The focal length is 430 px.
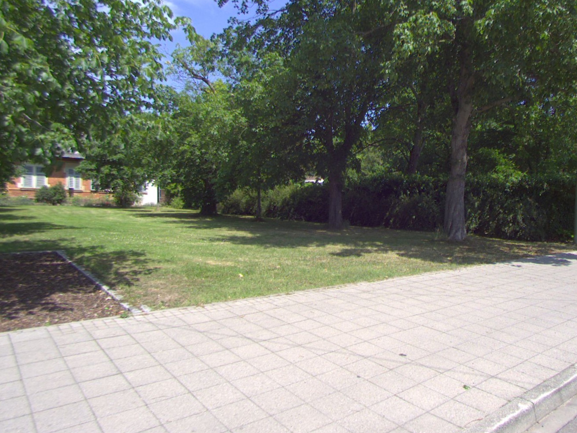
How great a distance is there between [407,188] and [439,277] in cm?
1359

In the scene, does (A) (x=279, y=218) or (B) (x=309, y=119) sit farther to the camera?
(A) (x=279, y=218)

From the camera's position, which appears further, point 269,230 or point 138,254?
point 269,230

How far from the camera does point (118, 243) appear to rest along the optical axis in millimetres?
10866

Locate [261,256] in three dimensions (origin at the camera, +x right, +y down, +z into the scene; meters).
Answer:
(-0.55, 0.82, 9.23)

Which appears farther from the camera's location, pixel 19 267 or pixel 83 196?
pixel 83 196

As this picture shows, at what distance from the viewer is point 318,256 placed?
948 centimetres

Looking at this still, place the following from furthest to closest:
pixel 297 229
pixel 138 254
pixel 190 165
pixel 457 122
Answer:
1. pixel 190 165
2. pixel 297 229
3. pixel 457 122
4. pixel 138 254

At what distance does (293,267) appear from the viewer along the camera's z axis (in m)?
8.04

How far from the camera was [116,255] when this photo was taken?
345 inches

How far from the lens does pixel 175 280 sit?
263 inches

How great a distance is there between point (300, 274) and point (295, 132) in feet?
31.6

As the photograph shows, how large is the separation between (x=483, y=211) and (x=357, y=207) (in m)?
6.66

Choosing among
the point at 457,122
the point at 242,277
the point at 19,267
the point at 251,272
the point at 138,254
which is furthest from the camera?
the point at 457,122

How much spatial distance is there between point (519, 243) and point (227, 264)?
32.1 feet

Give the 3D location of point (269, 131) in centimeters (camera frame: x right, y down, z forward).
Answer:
(-72, -328, 1742)

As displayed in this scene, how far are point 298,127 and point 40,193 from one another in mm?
36370

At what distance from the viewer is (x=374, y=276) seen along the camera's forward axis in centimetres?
732

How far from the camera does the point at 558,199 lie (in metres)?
15.0

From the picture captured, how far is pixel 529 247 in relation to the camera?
1208 centimetres

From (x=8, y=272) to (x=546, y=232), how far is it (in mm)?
15366

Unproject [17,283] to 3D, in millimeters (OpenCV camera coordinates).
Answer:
(-3944, 947, 6774)

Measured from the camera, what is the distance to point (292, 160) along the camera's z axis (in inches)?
630
